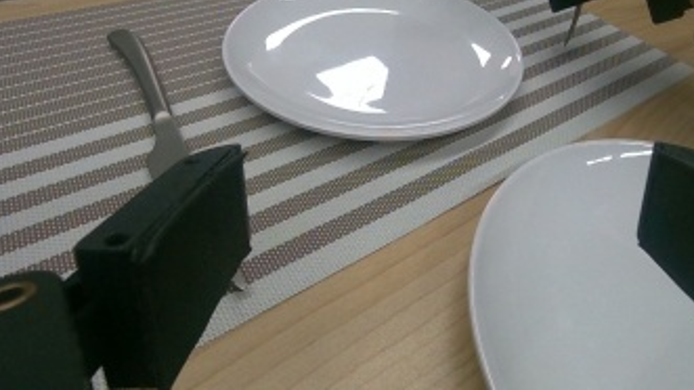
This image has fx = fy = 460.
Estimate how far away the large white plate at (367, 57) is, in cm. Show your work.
Real size ≈ 19.4 cm
Edges: (225, 58), (521, 58)
Size in pixels = 521 - 225 = 296 px
Distance from the camera = focal length * real size / size in pixels = 460 * 19.4 / 296 = 30.1 cm
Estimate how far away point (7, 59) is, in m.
0.29
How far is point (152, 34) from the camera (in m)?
0.33
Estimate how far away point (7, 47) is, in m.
0.30
